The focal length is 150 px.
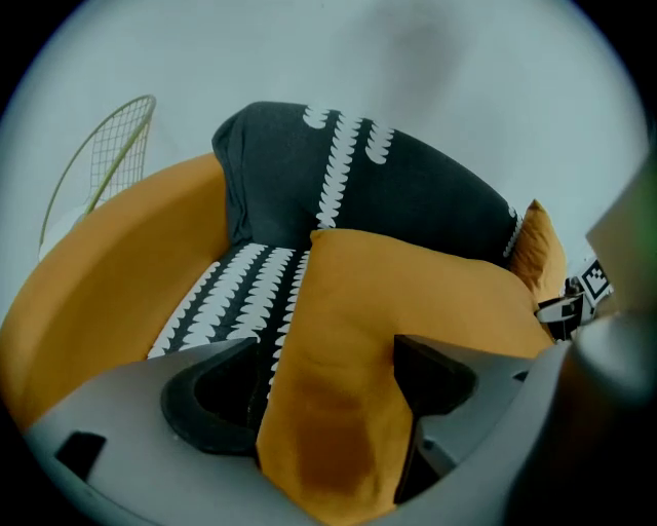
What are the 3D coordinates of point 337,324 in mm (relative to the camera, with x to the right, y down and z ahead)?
(7, 56, 132)

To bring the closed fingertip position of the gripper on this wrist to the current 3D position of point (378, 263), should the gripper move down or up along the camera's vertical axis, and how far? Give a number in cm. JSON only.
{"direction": "up", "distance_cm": 5.0}

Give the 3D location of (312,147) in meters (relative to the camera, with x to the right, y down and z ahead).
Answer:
(-0.032, -0.216, 0.255)

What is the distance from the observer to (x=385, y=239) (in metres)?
0.226

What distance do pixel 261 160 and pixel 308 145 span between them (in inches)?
3.85

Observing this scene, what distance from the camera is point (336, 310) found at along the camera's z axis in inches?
5.56

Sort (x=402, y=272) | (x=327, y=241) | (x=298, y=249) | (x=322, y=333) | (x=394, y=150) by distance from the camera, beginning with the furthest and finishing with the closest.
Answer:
(x=298, y=249) → (x=394, y=150) → (x=327, y=241) → (x=402, y=272) → (x=322, y=333)

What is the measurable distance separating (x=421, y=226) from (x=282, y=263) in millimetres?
319

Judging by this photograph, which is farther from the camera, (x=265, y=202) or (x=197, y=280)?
(x=265, y=202)

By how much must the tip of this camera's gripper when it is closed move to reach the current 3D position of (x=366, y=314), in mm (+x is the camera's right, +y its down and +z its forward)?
(27, -3, 27)

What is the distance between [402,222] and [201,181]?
15.82 inches

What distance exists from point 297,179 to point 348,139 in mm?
126

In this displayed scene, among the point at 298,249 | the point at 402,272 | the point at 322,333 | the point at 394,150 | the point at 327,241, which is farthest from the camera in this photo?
the point at 298,249

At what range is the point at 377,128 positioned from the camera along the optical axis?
0.244 metres

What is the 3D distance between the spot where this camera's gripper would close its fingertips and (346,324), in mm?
23

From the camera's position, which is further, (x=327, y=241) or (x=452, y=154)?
(x=452, y=154)

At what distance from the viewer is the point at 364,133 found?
0.245 meters

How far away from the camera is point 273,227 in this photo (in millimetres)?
329

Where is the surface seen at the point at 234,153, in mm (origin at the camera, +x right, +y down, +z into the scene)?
(-188, -213, 243)

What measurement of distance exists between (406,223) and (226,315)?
1.266 feet

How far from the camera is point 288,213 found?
0.315m

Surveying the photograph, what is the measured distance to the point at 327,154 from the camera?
26.2cm

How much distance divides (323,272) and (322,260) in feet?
0.076

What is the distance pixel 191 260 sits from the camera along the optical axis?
8.68 inches

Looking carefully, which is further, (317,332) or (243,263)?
(243,263)

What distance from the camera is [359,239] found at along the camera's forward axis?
0.713 feet

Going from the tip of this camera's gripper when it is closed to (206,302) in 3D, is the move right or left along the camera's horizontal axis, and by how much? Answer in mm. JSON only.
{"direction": "left", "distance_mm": 209}
